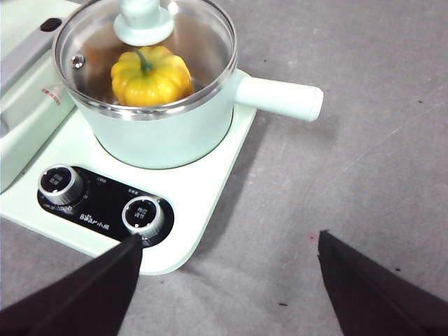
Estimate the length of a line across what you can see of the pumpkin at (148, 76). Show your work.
True size ≈ 7.8 cm
Edges: (111, 80), (189, 72)
Size in pixels = sqrt((189 - 111)^2 + (80 - 72)^2) = 78 px
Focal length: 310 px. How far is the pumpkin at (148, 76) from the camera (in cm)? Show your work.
Depth = focal length * true size / size in pixels = 310 * 7.8 / 78 = 31.0 cm
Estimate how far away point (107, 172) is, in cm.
31.6
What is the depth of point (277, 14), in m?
0.536
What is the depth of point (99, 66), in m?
0.311
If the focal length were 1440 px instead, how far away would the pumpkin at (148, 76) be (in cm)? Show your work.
Depth = focal length * true size / size in pixels = 1440 * 7.8 / 78 = 144.0 cm
